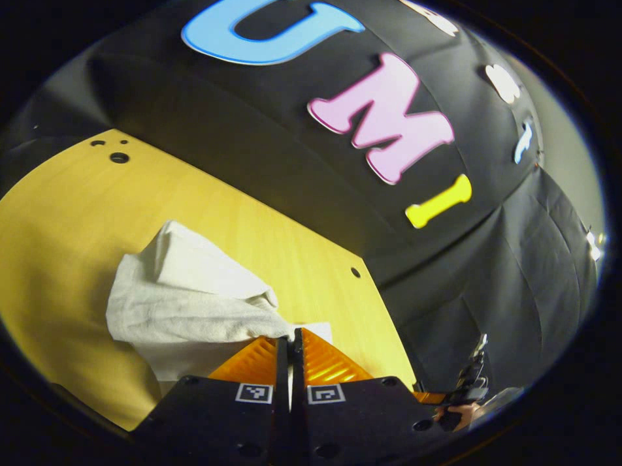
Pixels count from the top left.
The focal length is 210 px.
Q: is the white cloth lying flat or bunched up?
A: bunched up, loosely folded
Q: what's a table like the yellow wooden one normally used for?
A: It gives a flat surface to put things on or work at.
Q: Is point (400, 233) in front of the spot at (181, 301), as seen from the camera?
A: no
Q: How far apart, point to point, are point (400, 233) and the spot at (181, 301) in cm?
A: approximately 75.1 cm
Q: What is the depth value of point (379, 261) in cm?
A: approximately 90.8 cm
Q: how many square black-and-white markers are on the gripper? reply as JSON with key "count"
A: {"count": 2}
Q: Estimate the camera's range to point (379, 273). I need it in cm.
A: approximately 95.8 cm
